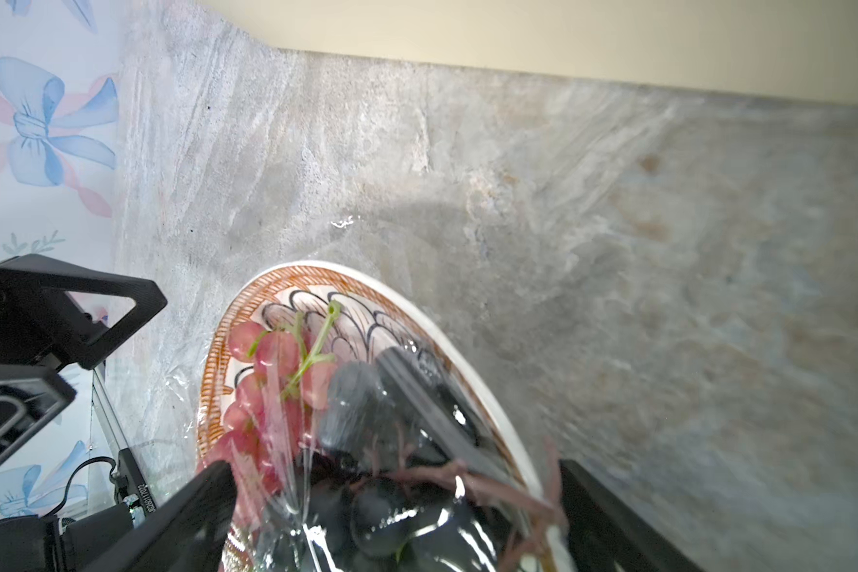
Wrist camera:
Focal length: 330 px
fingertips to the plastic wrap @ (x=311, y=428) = 46 mm
